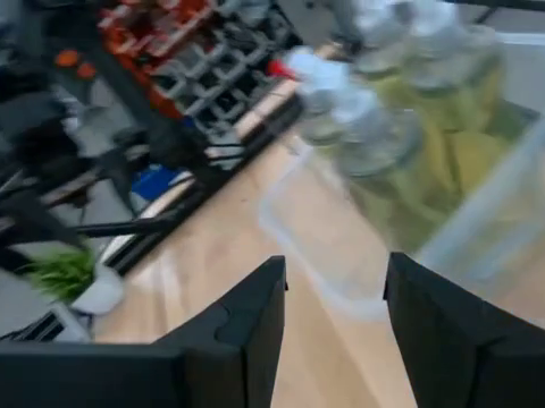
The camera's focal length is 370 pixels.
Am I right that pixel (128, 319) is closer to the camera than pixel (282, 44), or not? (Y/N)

Y

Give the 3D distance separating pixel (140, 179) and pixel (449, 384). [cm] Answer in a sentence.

I'd say 40.2 centimetres.

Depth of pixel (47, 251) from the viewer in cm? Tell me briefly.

Roughly 67.5 centimetres from the viewpoint.

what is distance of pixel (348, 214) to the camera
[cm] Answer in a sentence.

Its depth is about 48.5 centimetres.

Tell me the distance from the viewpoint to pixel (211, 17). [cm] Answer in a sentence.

Pixel (211, 17) sits about 205.6 centimetres away.

